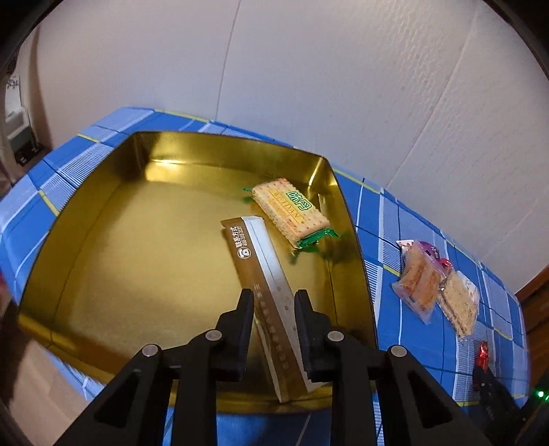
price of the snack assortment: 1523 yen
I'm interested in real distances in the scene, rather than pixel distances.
How far is the point at (x=432, y=254) from the point at (x=382, y=152)? Roughly is fine. Answer in a sentence.
Taking depth into account, the point at (x=432, y=254) and the point at (x=382, y=152) are 21 cm apart.
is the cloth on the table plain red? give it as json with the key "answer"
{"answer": "no"}
Find the difference in distance from the camera, the point at (x=432, y=254) versus the point at (x=319, y=293). Roughly is fine. Answer in a sentence.
Taking the point at (x=319, y=293) as the reference, the point at (x=432, y=254) is farther away by 4 cm.
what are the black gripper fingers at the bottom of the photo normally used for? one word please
grasping
Determine the distance from the glossy brown-and-silver packet at (x=261, y=274) to the shiny gold metal tin at (x=103, y=240). Roughly is fine. Answer in a sentence.
A string stretched from the glossy brown-and-silver packet at (x=261, y=274) to the shiny gold metal tin at (x=103, y=240) would measure 17 cm.
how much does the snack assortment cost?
the snack assortment costs 1523 yen.
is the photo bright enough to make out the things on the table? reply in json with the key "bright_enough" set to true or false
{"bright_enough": true}
Can you tell how far the glossy brown-and-silver packet at (x=261, y=274) is from the camera? Roughly is fine. Answer in a sentence.
The glossy brown-and-silver packet at (x=261, y=274) has a depth from the camera of 17 cm.
